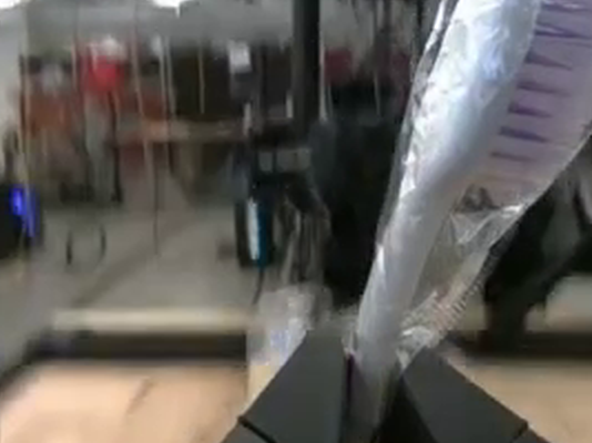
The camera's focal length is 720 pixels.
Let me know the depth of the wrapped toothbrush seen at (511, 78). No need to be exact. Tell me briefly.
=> That's 82 mm.
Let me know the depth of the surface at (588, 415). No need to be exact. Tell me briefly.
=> That's 628 mm.
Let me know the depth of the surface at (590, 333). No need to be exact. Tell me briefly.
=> That's 763 mm.
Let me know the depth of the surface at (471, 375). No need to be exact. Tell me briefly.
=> That's 724 mm.
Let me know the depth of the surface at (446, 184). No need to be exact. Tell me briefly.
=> That's 85 mm.
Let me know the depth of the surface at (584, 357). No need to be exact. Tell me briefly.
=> That's 758 mm.
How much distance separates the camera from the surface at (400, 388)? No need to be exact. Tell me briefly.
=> Estimated at 88 mm.
